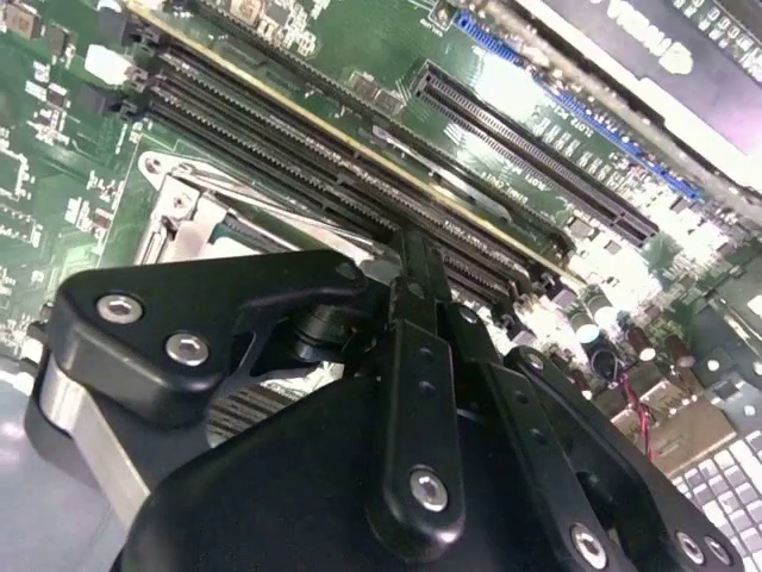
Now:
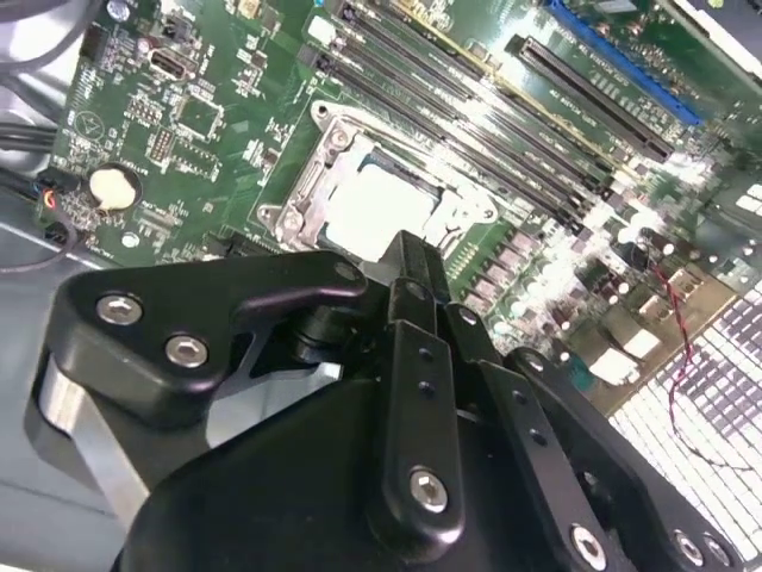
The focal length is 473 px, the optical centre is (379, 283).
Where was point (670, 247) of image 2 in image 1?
[651, 352]
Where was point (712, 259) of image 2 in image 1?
[712, 365]
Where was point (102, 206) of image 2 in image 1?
out of view
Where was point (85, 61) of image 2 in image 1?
out of view
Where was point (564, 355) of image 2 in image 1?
hidden
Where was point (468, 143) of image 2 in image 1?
[361, 210]
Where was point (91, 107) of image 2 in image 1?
out of view
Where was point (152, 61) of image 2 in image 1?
out of view
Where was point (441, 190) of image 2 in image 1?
hidden
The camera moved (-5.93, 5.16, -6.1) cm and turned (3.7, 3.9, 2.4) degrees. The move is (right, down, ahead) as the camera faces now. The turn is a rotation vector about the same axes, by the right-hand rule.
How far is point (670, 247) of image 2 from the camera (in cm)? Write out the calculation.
Match in image 1: (651, 352)
Lens distortion: small
Corrected for the turn = (651, 352) rotated by (-3.7, -3.9, -2.4) degrees = (615, 370)
Parallax in y = 370 − 247 = 123 px
Pixels from centre = 370 − 283 = 87 px
Depth = (focal length × move down − pixels from centre × move ahead) / parallax = (473 × 5.16 − 87 × (-6.1)) / 123 = (2440.68 − (-530.7)) / 123 = 2971.38 / 123 = 24.2 cm
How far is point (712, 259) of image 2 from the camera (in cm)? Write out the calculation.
Match in image 1: (712, 365)
Lens distortion: small
Corrected for the turn = (712, 365) rotated by (-3.7, -3.9, -2.4) degrees = (673, 380)
Parallax in y = 380 − 259 = 121 px
Pixels from centre = 380 − 283 = 97 px
Depth = (focal length × move down − pixels from centre × move ahead) / parallax = (473 × 5.16 − 97 × (-6.1)) / 121 = (2440.68 − (-591.7)) / 121 = 3032.38 / 121 = 25.1 cm
